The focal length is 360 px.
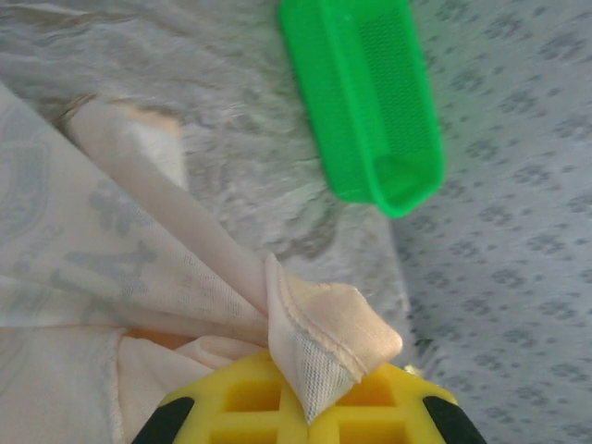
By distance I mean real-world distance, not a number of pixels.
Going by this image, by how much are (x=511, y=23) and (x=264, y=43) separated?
1.220 feet

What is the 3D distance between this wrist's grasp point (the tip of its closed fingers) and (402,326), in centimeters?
62.2

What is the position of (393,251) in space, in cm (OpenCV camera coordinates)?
(17.1, 5.3, 66.9)

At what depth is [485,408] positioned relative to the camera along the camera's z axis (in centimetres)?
72.3

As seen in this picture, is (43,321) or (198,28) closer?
(43,321)

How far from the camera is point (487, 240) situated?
2.094 ft

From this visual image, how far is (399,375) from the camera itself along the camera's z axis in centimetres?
7.0

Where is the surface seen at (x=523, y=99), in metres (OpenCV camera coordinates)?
(0.342, -0.189, 0.551)

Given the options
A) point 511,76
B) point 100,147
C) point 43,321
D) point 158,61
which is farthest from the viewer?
point 511,76

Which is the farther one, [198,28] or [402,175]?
[402,175]

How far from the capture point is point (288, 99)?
1.667 feet

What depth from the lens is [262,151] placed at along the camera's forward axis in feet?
1.518

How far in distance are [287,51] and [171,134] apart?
0.240 meters

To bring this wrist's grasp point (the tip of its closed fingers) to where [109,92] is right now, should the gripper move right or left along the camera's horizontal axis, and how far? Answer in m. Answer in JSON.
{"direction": "left", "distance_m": 0.179}

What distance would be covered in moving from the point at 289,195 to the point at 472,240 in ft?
1.219

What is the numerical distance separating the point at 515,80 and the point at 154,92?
52.0 centimetres

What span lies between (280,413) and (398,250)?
72.5cm

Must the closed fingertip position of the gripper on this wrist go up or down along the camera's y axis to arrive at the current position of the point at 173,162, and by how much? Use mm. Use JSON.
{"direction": "up", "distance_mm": 96}

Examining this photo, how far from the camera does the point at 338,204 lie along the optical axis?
56.4 centimetres

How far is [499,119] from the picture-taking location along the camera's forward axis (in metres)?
0.579

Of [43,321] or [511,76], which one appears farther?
[511,76]

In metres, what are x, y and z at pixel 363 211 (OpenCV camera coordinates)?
(0.107, -0.019, 0.614)

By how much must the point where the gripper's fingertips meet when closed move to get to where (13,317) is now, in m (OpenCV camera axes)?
(-0.162, 0.018, 0.108)

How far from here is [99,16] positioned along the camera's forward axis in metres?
0.334

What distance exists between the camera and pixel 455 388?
754 mm

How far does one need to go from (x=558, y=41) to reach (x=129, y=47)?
56.1 cm

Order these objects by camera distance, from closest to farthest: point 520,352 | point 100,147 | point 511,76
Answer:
point 100,147
point 511,76
point 520,352
